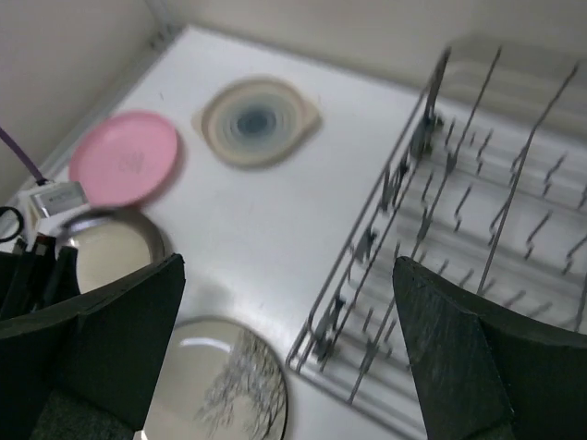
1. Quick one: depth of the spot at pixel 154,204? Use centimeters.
60.7 centimeters.
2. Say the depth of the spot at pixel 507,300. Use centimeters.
44.3 centimeters.
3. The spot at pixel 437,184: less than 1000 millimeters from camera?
Yes.
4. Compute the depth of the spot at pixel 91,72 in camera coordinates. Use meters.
0.737 meters.
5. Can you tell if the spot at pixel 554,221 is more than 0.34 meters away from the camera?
Yes.
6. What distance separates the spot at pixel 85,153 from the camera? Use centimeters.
66.0 centimeters.
